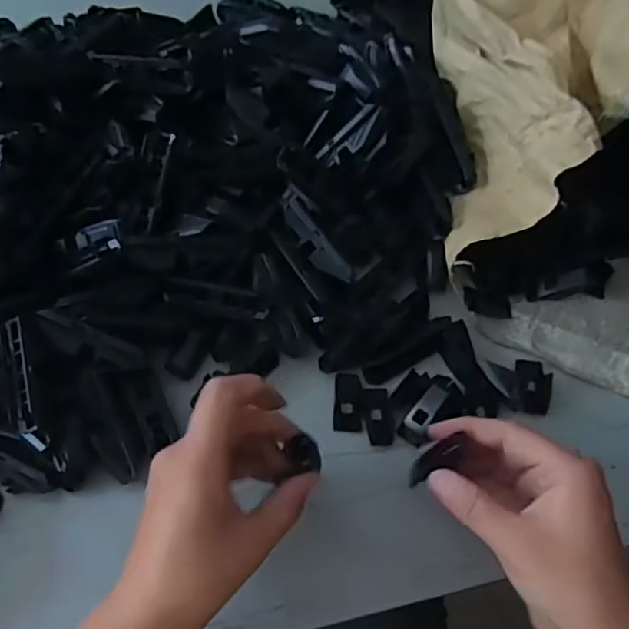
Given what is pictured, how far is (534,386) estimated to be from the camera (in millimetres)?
406

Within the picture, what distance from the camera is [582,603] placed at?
256 mm

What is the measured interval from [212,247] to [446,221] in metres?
0.17

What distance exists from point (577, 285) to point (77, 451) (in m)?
0.36

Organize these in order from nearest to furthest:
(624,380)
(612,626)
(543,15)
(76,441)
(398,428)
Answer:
(612,626), (76,441), (398,428), (624,380), (543,15)

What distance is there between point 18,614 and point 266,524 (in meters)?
0.17

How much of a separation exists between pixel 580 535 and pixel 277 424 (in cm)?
15.6

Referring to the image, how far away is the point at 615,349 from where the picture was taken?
431 mm

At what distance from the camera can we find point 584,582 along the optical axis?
0.842 feet

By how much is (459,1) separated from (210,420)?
371 mm

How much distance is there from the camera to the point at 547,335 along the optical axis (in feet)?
1.42

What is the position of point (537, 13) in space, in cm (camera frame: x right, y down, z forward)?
(15.3, -20.5, 46.1)

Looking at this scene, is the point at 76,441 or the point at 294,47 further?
the point at 294,47

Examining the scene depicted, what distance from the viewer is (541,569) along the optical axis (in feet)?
0.87

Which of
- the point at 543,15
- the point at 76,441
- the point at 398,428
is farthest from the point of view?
the point at 543,15

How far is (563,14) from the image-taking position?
460 mm

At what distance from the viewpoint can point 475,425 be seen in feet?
1.03

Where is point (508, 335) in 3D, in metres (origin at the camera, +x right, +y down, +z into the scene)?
(0.135, 0.019, 0.429)

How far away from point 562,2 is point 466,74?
71 millimetres

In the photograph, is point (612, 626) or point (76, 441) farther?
point (76, 441)

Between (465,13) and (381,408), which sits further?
(465,13)

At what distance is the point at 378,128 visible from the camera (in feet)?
1.42

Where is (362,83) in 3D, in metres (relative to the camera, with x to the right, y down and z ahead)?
(0.031, -0.157, 0.441)
